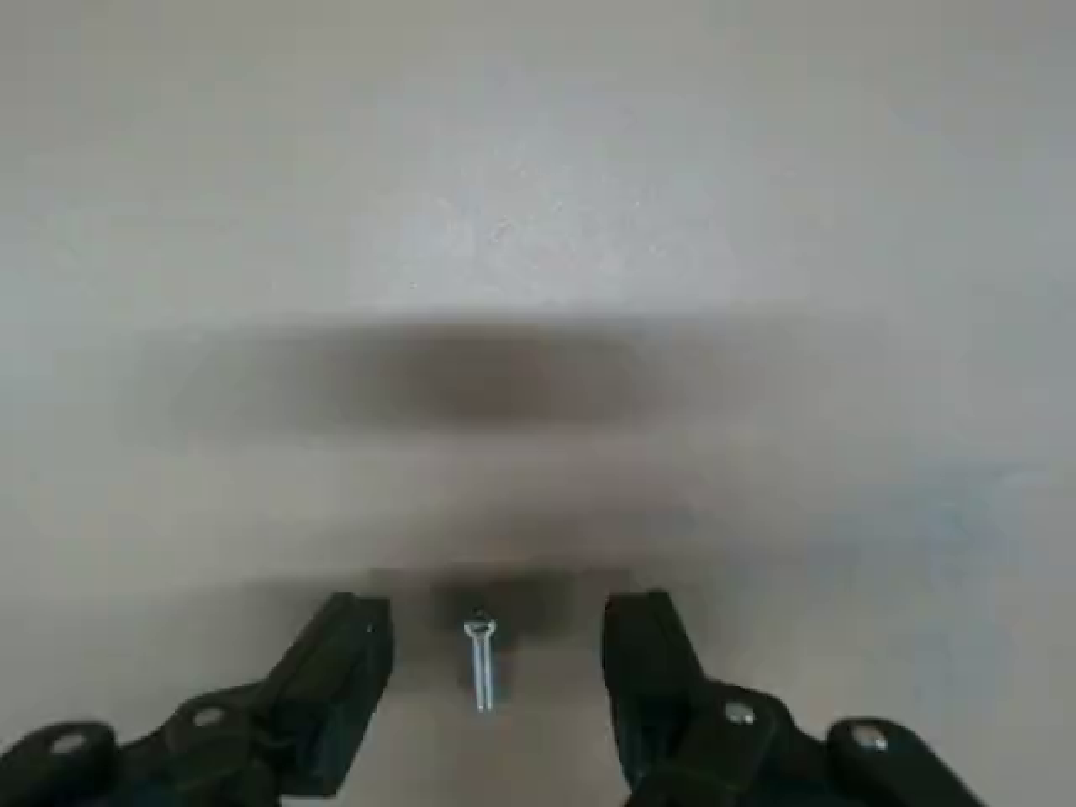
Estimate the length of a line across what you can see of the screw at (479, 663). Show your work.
True size ≈ 3.0 cm
Edges: (479, 609), (479, 712)
Apparent size = 712 - 609 = 103 px
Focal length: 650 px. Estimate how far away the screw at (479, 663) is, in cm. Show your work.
Depth = focal length × true size / apparent size = 650 × 3.0 / 103 = 18.9 cm
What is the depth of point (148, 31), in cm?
15.8
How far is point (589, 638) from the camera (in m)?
0.182
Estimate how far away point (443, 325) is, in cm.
17.0
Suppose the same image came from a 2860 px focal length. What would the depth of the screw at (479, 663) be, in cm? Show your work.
Depth = focal length × true size / apparent size = 2860 × 3.0 / 103 = 83.3 cm
